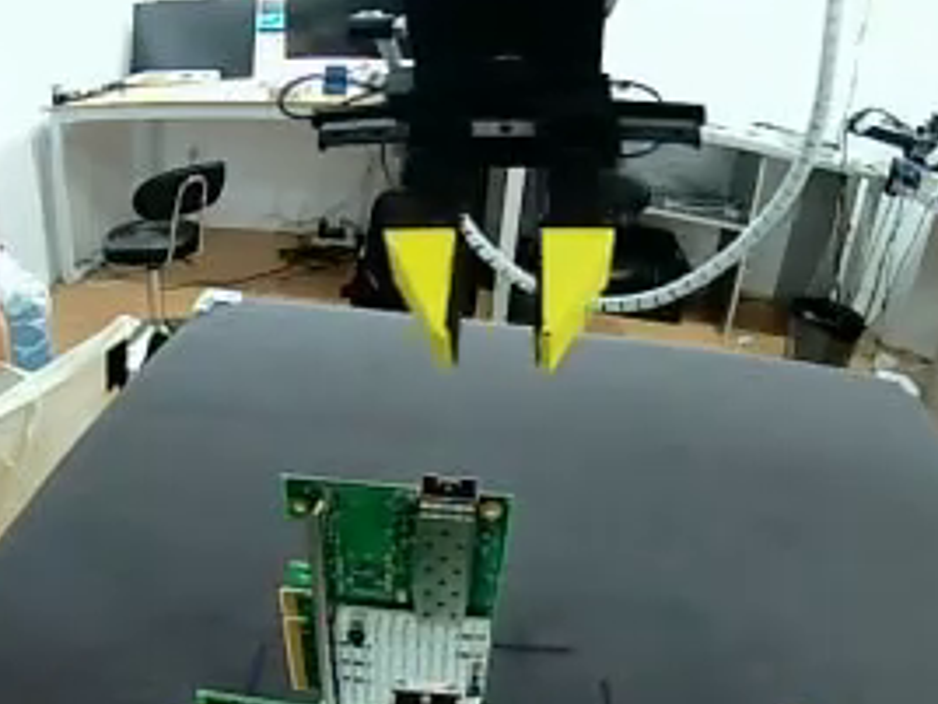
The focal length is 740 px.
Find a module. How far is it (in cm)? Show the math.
Pixel: (390, 597)
Endpoints: (281, 595), (498, 595)
Span in the image = 498 − 281 = 217 px
Physical span ≈ 6.7 cm
Depth = focal length × physical span ÷ span in the image = 740 × 6.7 ÷ 217 = 22.8 cm
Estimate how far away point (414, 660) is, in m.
0.233
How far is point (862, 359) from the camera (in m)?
2.384
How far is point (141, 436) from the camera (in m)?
0.465
